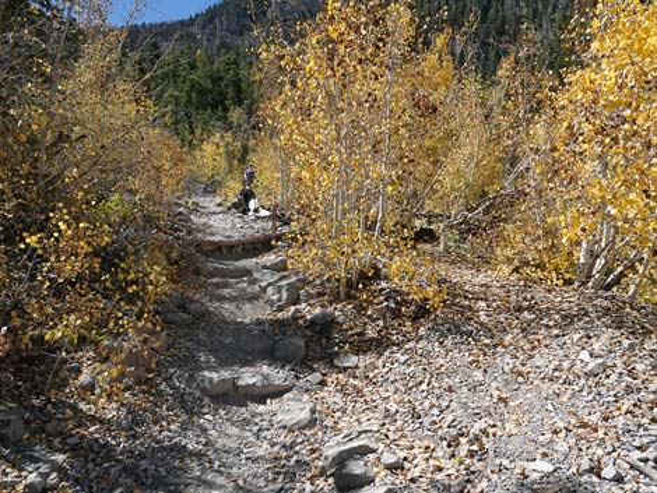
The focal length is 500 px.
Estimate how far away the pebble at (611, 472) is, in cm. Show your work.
Opposite edges: (600, 474), (622, 474)
Physical span ≈ 16.8 cm
Apparent span = 622 - 600 = 22 px
Depth = focal length * physical span / apparent span = 500 * 16.8 / 22 = 381.8 cm
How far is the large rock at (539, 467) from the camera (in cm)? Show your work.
Opposite edges: (526, 463), (554, 469)
Physical span ≈ 22.6 cm
Apparent span = sqrt((554 - 526)^2 + (469 - 463)^2) = 29 px
Depth = focal length * physical span / apparent span = 500 * 22.6 / 29 = 389.7 cm
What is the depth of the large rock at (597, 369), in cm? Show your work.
Opposite edges: (583, 372), (607, 362)
Physical span ≈ 26.6 cm
Apparent span = sqrt((607 - 583)^2 + (372 - 362)^2) = 26 px
Depth = focal length * physical span / apparent span = 500 * 26.6 / 26 = 511.5 cm
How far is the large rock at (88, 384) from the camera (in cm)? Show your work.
Opposite edges: (76, 384), (96, 384)
Physical span ≈ 23.6 cm
Apparent span = 96 - 76 = 20 px
Depth = focal length * physical span / apparent span = 500 * 23.6 / 20 = 590.0 cm
